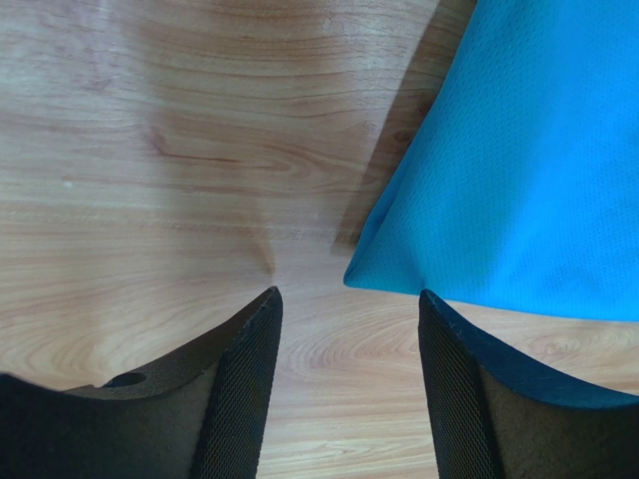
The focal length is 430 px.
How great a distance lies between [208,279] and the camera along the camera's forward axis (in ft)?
0.501

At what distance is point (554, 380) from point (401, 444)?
0.691 ft

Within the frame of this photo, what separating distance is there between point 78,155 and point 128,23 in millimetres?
38

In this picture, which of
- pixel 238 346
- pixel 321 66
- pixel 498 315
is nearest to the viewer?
pixel 238 346

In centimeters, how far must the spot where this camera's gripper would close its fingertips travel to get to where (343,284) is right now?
1.9

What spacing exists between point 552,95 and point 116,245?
139 mm

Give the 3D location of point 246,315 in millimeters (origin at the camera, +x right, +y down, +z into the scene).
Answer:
(-19, 20, 116)

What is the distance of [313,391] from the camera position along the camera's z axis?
0.205 metres

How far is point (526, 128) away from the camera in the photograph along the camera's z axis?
0.125 metres

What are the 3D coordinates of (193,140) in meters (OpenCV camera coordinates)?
(-0.035, -0.027, 0.123)

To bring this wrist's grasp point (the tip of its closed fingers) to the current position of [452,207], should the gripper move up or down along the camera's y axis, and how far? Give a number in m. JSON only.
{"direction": "up", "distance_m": 0.030}

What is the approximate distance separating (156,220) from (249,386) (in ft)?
0.202

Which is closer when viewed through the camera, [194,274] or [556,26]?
[556,26]

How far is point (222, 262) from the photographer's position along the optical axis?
0.491 ft

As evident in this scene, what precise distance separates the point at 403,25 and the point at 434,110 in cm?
2.5

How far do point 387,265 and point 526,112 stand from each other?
6.3cm

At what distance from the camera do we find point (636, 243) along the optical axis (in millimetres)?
159

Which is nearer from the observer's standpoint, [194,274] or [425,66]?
[425,66]

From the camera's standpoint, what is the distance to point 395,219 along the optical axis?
0.136 metres

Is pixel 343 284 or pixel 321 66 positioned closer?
pixel 321 66

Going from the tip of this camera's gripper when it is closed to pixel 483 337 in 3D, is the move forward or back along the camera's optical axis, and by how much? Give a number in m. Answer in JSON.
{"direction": "back", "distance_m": 0.051}

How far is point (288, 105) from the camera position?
0.121 metres

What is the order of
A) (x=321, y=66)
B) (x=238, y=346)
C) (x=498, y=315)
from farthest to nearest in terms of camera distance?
(x=498, y=315) → (x=321, y=66) → (x=238, y=346)

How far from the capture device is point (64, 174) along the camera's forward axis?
4.79 inches

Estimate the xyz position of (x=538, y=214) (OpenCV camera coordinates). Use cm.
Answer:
(7.5, -0.9, 14.3)

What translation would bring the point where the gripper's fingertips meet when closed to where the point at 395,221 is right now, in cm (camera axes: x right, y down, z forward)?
(1.4, -2.6, -1.3)

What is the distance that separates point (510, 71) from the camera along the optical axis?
11.6 centimetres
